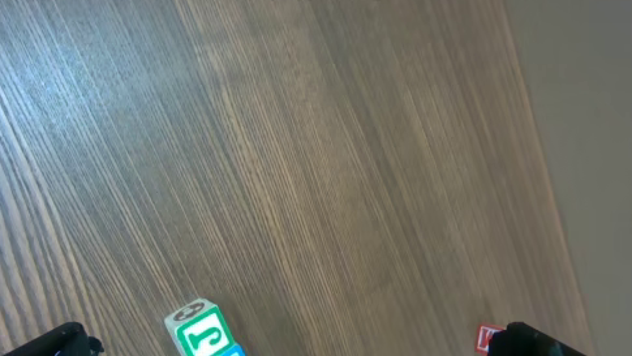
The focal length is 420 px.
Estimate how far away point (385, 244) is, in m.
0.374
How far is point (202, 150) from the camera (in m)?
0.295
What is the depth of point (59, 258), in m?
0.249
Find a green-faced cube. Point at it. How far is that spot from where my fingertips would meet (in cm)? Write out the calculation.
Where the fingertips would meet: at (293, 345), depth ≈ 9.5 cm
Green-faced cube: at (197, 326), depth ≈ 25.8 cm
Forward = object depth − fingertip depth = 25.8 − 9.5 = 16.3 cm
Right of the fingertips ≈ -6.0 cm
Down from the fingertips ≈ 4.6 cm
Straight-line distance = √(forward² + right² + down²) = √(16.3² + (-6.0)² + 4.6²) = 18.0 cm
